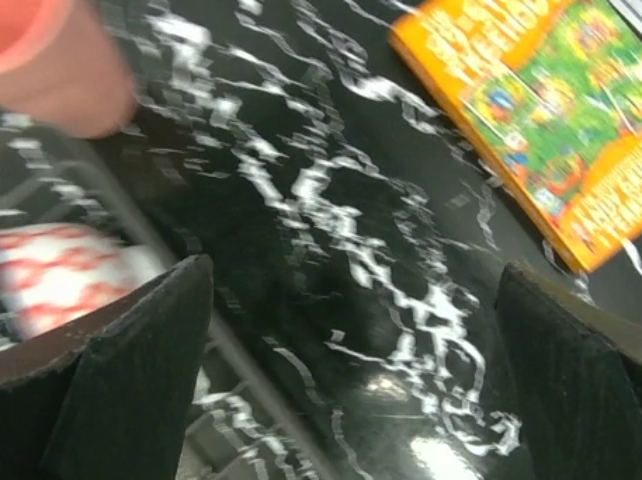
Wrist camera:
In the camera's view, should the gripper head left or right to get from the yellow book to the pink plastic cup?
left
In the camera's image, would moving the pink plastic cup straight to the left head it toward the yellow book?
no
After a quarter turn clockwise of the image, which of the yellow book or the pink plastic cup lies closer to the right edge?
the pink plastic cup
